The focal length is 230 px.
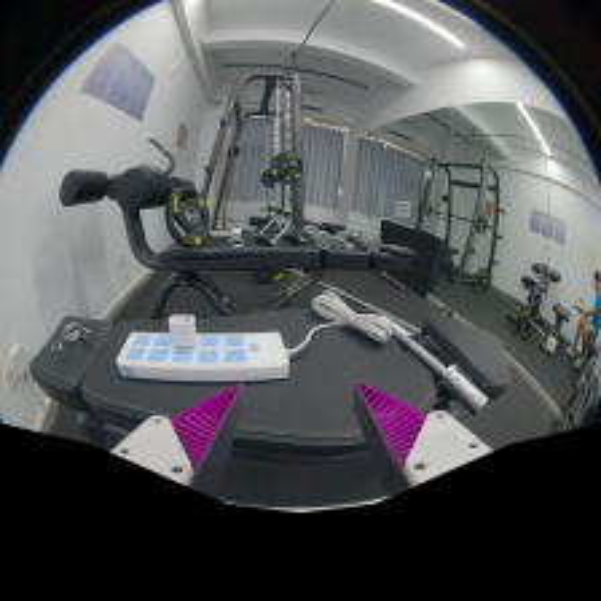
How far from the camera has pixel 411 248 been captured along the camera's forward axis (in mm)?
2575

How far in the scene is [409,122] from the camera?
131.65 inches

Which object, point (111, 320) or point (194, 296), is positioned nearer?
point (111, 320)

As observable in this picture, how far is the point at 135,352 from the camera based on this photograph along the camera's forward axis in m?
0.32

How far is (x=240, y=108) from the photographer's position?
1955 millimetres

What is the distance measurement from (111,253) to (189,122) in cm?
222.8

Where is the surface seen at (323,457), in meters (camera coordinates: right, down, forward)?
(0.032, 0.223, 0.276)

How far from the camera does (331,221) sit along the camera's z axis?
15.560 ft

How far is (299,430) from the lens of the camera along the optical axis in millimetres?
275

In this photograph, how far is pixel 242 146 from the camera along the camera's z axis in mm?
3654

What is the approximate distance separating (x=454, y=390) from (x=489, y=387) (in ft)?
0.35

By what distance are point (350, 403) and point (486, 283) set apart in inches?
161.95

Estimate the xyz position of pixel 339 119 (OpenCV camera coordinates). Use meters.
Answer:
(0.739, -3.453, 3.460)

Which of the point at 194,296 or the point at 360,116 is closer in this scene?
the point at 194,296

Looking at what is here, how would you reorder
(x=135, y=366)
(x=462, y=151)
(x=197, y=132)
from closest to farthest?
(x=135, y=366)
(x=197, y=132)
(x=462, y=151)

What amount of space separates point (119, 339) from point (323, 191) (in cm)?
472.5

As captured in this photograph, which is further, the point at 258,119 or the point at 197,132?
the point at 258,119

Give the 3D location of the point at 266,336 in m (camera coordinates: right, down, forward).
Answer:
(-0.062, 0.068, 0.426)

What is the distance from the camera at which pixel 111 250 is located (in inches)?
46.36

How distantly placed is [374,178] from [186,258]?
4881 millimetres

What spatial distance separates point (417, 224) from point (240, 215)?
3638 mm

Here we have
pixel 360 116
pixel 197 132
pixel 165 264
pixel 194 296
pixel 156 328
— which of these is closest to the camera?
pixel 156 328

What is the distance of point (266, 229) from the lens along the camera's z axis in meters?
1.04
